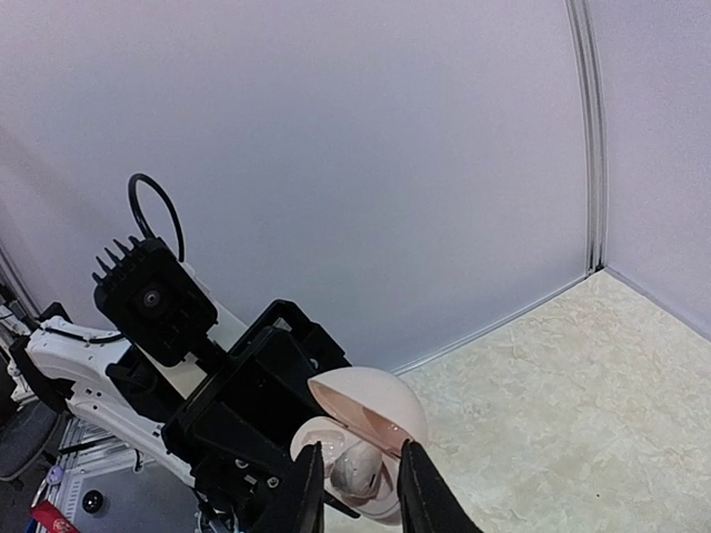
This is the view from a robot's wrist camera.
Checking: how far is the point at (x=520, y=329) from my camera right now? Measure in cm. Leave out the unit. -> 62.9
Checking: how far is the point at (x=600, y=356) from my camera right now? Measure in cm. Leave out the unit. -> 51.2
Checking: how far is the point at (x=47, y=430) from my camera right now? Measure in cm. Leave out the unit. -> 122.6
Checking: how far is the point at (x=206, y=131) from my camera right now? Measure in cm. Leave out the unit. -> 44.3
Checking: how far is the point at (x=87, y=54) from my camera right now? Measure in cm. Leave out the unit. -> 35.1
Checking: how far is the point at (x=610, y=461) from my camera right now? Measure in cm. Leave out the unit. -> 36.8
